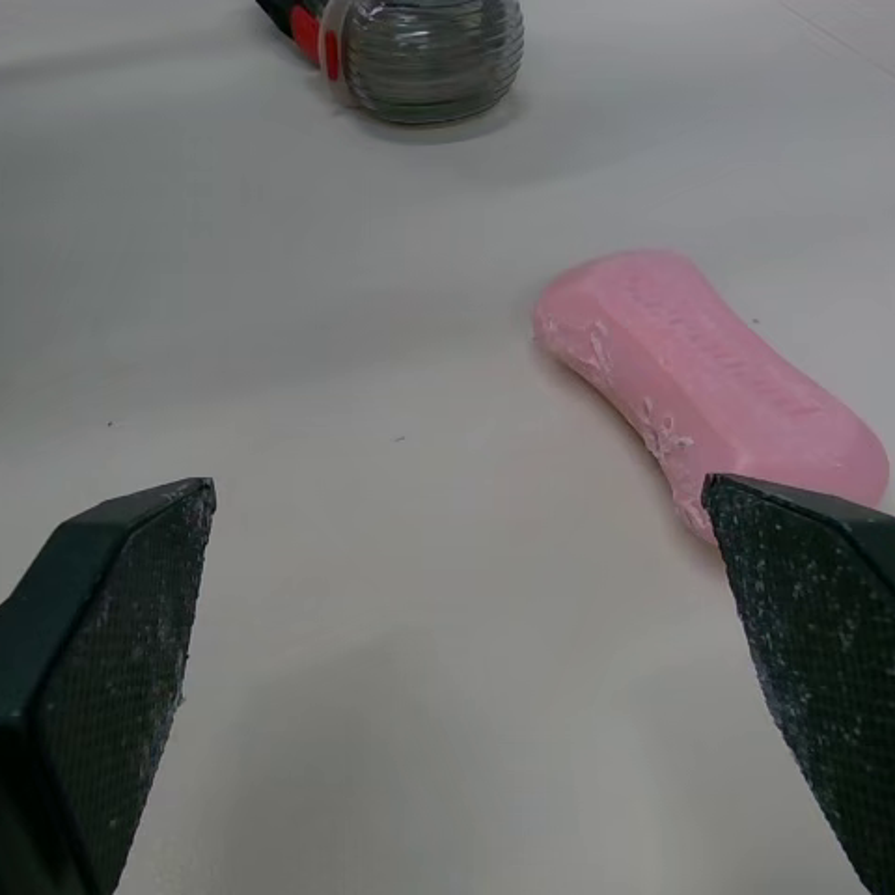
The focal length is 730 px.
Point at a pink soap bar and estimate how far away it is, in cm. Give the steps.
Location: (636, 321)
Endpoints: (653, 454), (764, 343)
Size in the image = √((764 − 653)² + (454 − 343)²) = 157 px
Actual size ≈ 3.8 cm
Distance = focal length × actual size / size in the image = 730 × 3.8 / 157 = 17.7 cm
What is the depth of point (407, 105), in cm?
26.8
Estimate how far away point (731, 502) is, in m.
0.10
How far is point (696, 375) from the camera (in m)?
0.16
